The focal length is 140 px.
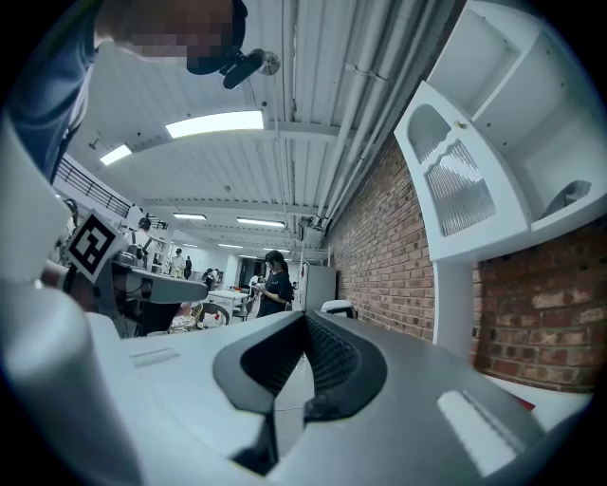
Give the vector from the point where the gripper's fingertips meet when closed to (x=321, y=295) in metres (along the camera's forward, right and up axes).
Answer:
(2.153, 0.253, -0.858)

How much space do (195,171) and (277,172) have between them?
1615 mm

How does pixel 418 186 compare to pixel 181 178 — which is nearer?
pixel 418 186

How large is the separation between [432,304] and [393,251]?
51.3cm

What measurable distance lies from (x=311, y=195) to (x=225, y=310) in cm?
259.1

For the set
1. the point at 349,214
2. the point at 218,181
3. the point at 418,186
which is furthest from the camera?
the point at 218,181

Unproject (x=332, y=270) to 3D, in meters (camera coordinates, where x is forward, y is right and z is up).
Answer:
(2.404, 0.451, -0.511)

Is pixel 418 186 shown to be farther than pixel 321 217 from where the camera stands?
No

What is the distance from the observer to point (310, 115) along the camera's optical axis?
128.1 cm

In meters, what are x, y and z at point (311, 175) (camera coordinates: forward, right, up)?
(2.254, 0.090, 1.083)

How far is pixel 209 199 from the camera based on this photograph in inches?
123.97

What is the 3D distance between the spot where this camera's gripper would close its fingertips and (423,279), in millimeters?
918

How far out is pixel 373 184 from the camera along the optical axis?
4.650 ft

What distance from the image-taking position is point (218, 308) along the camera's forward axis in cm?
188.5

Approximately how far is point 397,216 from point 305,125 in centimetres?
134.4

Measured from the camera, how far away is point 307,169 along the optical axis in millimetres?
2138

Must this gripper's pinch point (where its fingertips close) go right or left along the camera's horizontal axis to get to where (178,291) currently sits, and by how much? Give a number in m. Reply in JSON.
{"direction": "left", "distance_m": 0.135}

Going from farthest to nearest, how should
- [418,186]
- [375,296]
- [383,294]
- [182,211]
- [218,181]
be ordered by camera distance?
[182,211], [218,181], [375,296], [383,294], [418,186]

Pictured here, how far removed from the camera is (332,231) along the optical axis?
129.17 inches

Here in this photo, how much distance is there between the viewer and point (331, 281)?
7.675 ft

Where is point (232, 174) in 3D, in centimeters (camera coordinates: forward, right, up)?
(231.0, -133.5, 120.6)

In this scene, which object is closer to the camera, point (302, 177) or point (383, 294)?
point (383, 294)

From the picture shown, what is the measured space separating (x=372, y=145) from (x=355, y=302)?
1.79 meters

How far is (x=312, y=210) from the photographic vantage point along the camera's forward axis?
10.569 feet

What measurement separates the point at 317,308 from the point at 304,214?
1961 mm

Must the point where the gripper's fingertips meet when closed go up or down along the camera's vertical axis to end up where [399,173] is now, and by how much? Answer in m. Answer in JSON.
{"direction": "up", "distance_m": 0.582}

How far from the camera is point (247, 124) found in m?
1.08
